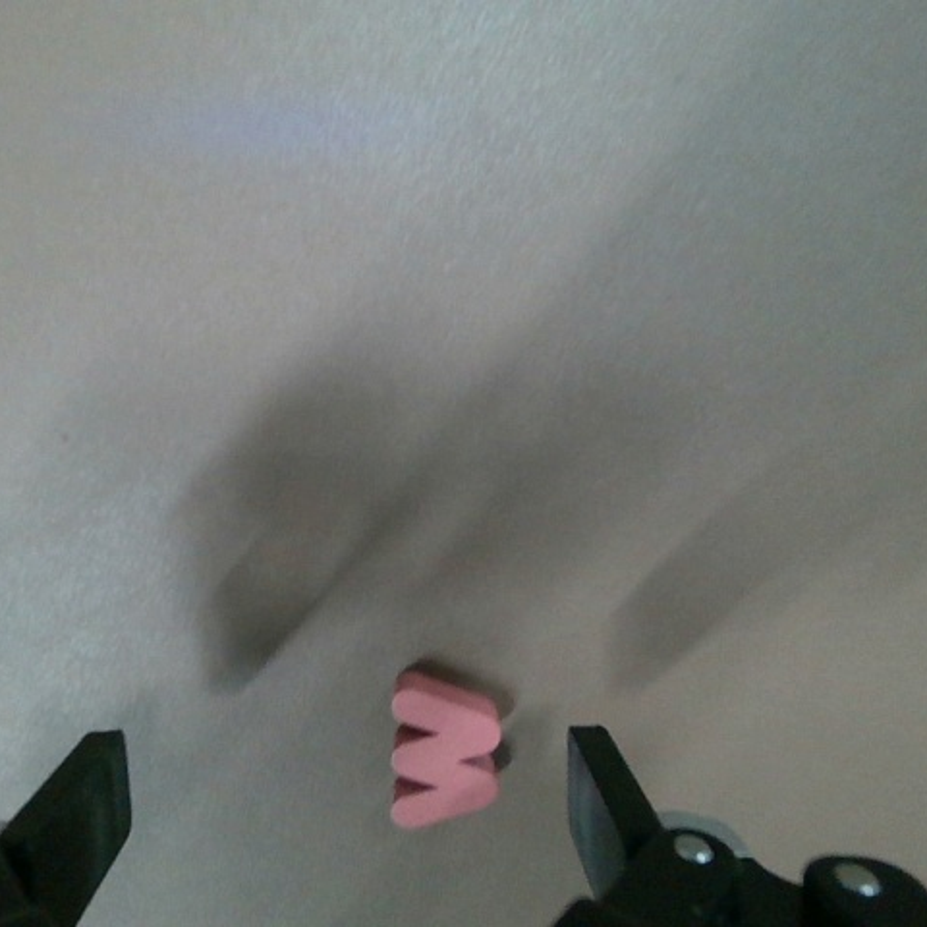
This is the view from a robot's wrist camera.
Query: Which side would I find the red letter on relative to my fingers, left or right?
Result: right
